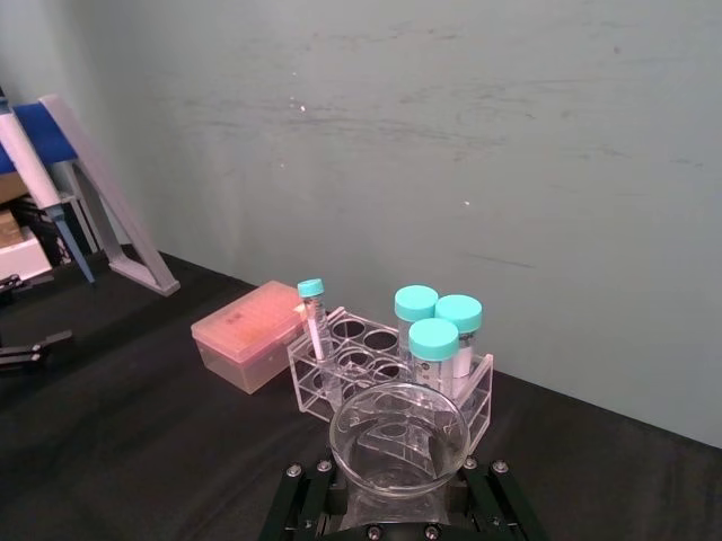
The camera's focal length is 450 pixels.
The depth of the point at (61, 159) is 538 mm.
The depth of the point at (168, 365) is 490 mm.
The depth of the point at (117, 28) is 1018 mm.
The depth of the point at (158, 422) is 418 mm.
